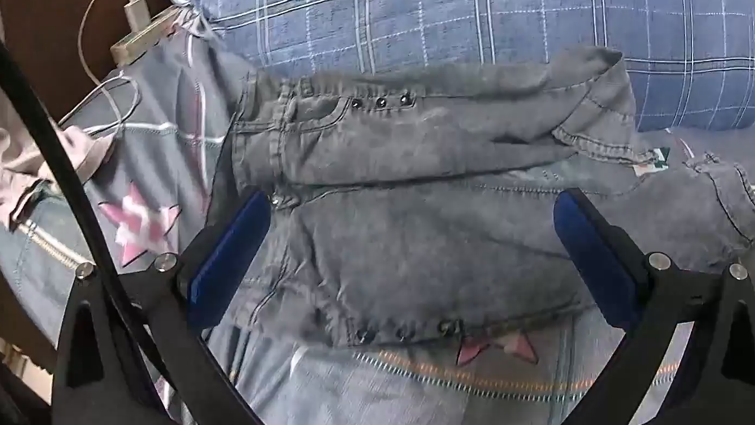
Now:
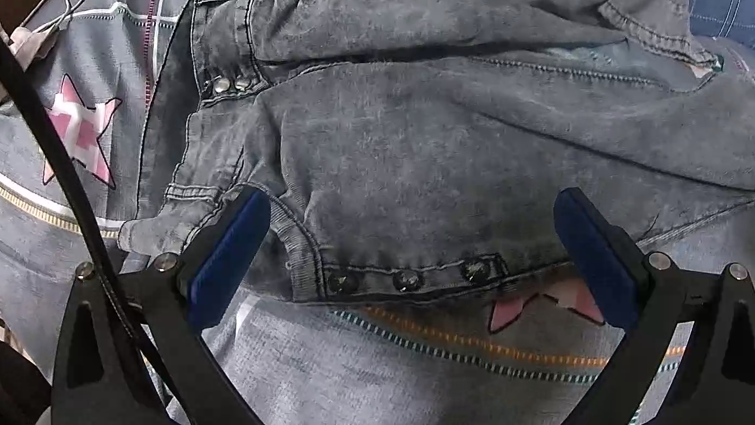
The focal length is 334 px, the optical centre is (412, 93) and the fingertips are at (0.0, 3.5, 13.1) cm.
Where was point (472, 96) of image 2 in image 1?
[449, 214]
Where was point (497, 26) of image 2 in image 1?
[469, 161]
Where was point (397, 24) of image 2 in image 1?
[395, 162]
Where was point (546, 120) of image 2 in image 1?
[502, 230]
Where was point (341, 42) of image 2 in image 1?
[355, 175]
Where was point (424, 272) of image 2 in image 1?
[415, 329]
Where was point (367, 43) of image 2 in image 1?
[374, 176]
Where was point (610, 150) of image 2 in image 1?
[546, 249]
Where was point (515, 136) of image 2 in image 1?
[478, 242]
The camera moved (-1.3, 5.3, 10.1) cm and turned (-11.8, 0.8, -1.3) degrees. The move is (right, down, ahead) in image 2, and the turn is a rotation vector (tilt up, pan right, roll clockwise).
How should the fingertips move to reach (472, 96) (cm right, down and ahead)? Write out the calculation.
Match in image 1: (449, 214)
Lens distortion: too large to triangulate
Depth by eye ≈ 20.8 cm
Right of the camera = (x - centre x) · depth / focal length = (472 - 412) · 20.8 / 334 = 3.7 cm
Down from the camera = (y - centre y) · depth / focal length = (96 - 93) · 20.8 / 334 = 0.2 cm
From the fingertips = (right, down, depth) - fingertips = (3.7, 0.2, 20.8) - (0.0, 3.5, 13.1) = (3.7, -3.3, 7.7) cm
Between the fingers? no
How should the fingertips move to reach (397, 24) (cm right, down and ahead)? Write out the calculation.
Match in image 1: (395, 162)
Lens distortion: small
Without the rotation = (395, 162) rotated by (11.8, -0.8, 1.3) degrees = (390, 92)
Shift in y = 92 - 24 = 68 px
Pixels from centre = 92 - 93 = -1 px
Depth = (focal length · move down - pixels from centre · move ahead) / shift = (334 · 5.3 - (-1) · 10.1) / 68 = (1770.2 - (-10.1)) / 68 = 1780.3 / 68 = 26.2 cm
Right of the camera = (x - centre x) · depth / focal length = (397 - 412) · 26.2 / 334 = -1.2 cm
Down from the camera = (y - centre y) · depth / focal length = (24 - 93) · 26.2 / 334 = -5.4 cm
From the fingertips = (right, down, depth) - fingertips = (-1.2, -5.4, 26.2) - (0.0, 3.5, 13.1) = (-1.2, -8.9, 13.1) cm
Between the fingers? no
